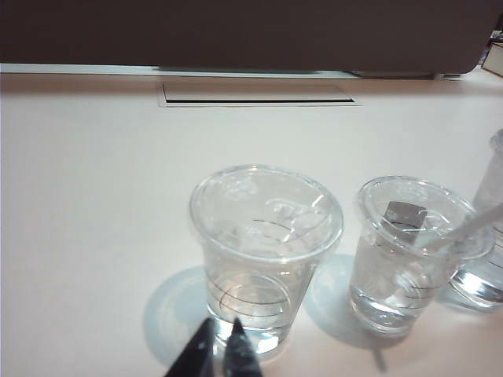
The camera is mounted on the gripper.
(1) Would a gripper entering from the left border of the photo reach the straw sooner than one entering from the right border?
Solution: No.
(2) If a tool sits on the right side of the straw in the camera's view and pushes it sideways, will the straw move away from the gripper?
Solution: No.
